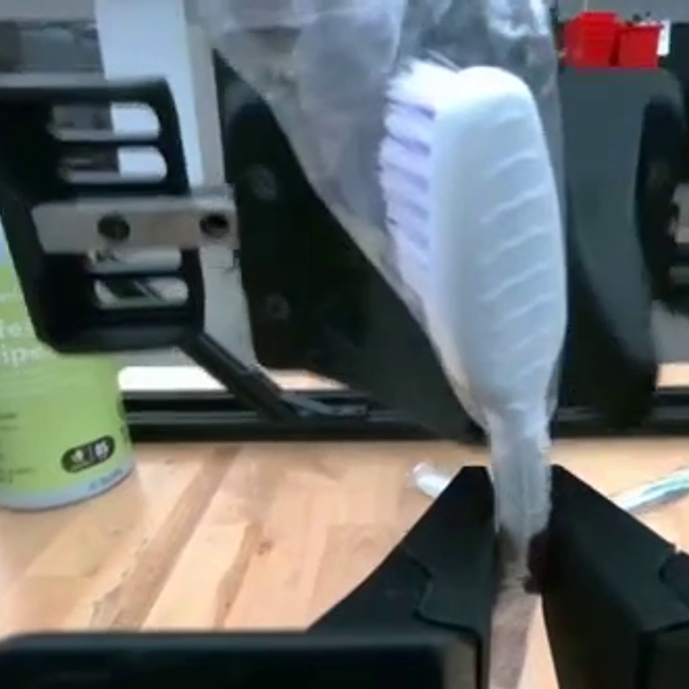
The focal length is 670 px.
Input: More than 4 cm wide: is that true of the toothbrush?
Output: no
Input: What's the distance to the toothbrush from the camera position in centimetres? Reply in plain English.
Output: The toothbrush sits about 6.7 cm away.
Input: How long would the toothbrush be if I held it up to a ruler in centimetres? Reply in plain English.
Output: 5.8 cm or so.
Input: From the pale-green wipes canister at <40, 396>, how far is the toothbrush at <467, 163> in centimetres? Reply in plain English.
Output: Roughly 47.9 cm.
